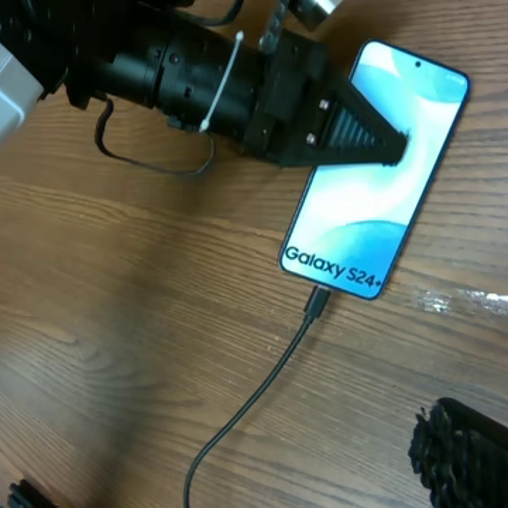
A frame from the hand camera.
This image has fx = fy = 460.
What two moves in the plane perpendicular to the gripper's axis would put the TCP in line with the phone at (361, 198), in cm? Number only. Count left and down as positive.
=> [-10.9, 2.9]
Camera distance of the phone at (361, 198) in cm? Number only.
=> 32.6
